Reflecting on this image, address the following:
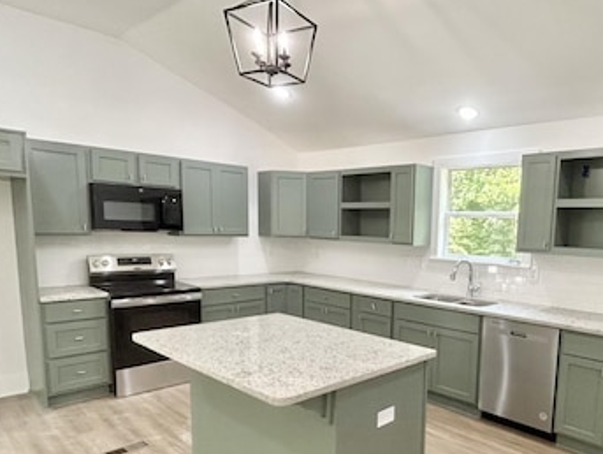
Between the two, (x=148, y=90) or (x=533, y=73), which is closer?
(x=533, y=73)

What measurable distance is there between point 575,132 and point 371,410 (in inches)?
113

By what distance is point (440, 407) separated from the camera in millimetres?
3763

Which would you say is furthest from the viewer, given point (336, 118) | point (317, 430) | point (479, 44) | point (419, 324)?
point (336, 118)

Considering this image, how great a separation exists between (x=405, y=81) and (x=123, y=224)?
284cm

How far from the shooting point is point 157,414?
12.8ft

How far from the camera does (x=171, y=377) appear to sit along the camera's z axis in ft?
14.9

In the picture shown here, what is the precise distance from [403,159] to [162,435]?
344cm

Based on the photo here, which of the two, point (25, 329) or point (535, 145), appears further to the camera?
point (25, 329)

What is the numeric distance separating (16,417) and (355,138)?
4.01 meters

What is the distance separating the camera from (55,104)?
4.79m

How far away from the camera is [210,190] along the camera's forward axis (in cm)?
538

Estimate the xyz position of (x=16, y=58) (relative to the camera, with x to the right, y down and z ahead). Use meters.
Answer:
(-2.22, -1.29, 4.63)

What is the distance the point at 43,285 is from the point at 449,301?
3.65 metres

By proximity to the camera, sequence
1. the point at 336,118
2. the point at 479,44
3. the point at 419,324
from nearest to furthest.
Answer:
1. the point at 479,44
2. the point at 419,324
3. the point at 336,118

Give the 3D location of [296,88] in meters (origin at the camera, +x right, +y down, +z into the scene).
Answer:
(0.02, -1.28, 4.85)

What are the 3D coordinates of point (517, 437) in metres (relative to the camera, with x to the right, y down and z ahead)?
(1.64, 1.59, 3.07)

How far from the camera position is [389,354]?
2145 mm

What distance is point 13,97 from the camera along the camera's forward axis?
15.1 ft

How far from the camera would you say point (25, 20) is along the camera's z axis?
4.68m

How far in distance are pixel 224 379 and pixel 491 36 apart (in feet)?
8.91

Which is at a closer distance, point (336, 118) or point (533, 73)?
point (533, 73)

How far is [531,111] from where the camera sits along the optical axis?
12.0ft
